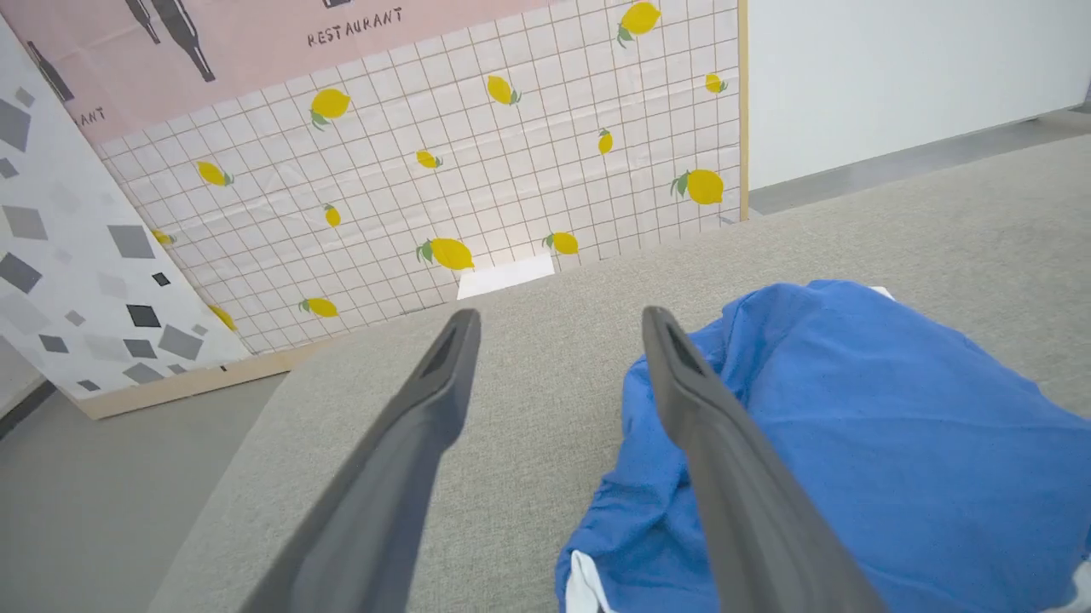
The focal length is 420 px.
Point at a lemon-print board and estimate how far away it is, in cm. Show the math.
Position in the image: (524, 137)
Edge pixels: (156, 238), (739, 76)
Span in pixels = sqrt((739 - 156)**2 + (238 - 76)**2) = 605 px
Actual span ~ 124.3 cm
Distance from the camera = focal length * actual span / span in pixels = 420 * 124.3 / 605 = 86.3 cm
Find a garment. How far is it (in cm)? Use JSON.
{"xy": [938, 456], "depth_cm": 14.8}
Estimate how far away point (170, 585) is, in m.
0.26
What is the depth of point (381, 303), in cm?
98.6
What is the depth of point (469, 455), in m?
0.27
